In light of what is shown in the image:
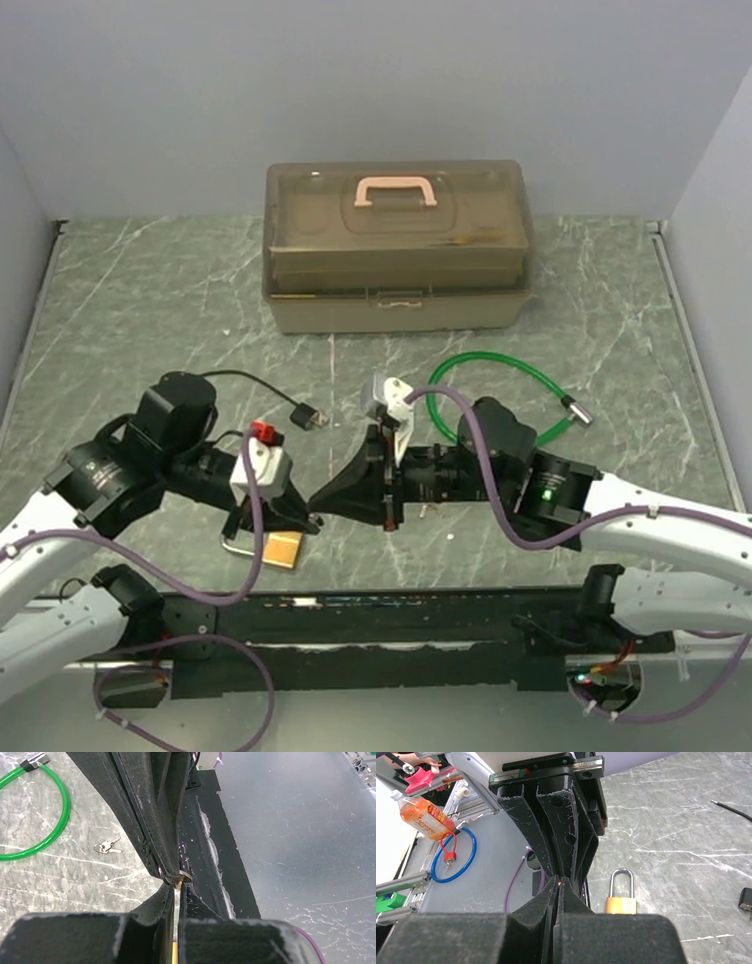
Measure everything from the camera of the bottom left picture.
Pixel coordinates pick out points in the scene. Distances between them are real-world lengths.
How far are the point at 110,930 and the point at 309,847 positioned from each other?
460 mm

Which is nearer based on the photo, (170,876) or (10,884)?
(170,876)

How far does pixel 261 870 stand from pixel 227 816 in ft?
0.443

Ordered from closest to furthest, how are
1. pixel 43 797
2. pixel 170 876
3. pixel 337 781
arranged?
pixel 170 876
pixel 43 797
pixel 337 781

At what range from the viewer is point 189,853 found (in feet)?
1.249

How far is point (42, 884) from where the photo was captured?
34.0 centimetres

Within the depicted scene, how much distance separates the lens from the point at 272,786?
46.0 cm

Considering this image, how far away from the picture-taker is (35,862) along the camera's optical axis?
354 millimetres

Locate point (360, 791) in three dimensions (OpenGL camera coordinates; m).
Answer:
(0.431, 0.168, -0.478)

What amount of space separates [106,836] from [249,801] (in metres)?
0.321

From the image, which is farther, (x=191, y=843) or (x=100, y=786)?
(x=191, y=843)

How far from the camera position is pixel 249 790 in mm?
450

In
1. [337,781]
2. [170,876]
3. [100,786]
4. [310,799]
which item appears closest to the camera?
[100,786]

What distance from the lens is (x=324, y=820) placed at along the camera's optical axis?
0.433 metres

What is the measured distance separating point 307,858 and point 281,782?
20.1 centimetres

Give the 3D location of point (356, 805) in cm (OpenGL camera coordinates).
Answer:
(40.6, 12.6, -45.8)

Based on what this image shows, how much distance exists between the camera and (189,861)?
374 millimetres

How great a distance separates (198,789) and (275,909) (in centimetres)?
30.0

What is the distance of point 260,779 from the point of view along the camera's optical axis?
0.466 m

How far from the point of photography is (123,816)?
0.083 m

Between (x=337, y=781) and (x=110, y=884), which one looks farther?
(x=337, y=781)

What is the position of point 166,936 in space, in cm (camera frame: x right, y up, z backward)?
(-0.7, -2.5, -6.0)

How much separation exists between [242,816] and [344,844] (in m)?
0.231
